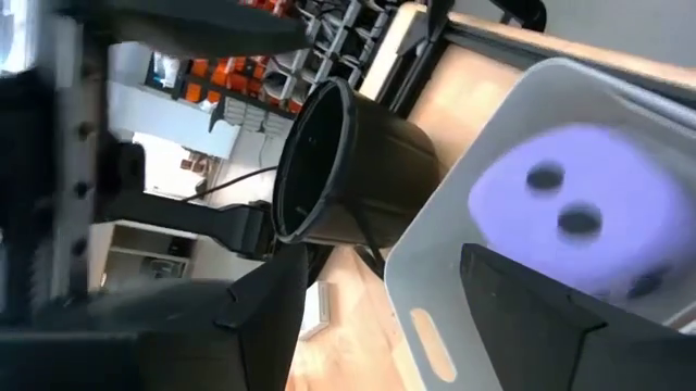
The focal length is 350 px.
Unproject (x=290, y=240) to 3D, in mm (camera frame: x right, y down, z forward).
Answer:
(-55, 41, 334)

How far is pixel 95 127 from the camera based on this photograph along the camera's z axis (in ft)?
0.42

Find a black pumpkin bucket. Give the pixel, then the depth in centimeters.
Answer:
(348, 173), 29.4 centimeters

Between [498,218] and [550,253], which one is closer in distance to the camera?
[550,253]

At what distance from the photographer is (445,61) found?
16.37 inches

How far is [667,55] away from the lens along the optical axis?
0.94m

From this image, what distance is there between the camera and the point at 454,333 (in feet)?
0.84

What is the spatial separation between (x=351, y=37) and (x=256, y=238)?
1714mm

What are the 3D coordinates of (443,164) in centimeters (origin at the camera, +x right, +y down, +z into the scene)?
(10.1, -3.5, 37.8)

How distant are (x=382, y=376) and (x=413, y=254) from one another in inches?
7.37

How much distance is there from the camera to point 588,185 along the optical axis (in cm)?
15.9

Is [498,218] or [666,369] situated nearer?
[666,369]

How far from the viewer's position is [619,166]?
156 millimetres

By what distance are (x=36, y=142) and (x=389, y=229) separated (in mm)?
276

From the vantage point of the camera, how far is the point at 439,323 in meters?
0.26

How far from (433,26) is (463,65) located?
63 mm

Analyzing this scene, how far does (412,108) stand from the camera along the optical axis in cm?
45.6

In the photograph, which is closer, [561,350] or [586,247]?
[561,350]
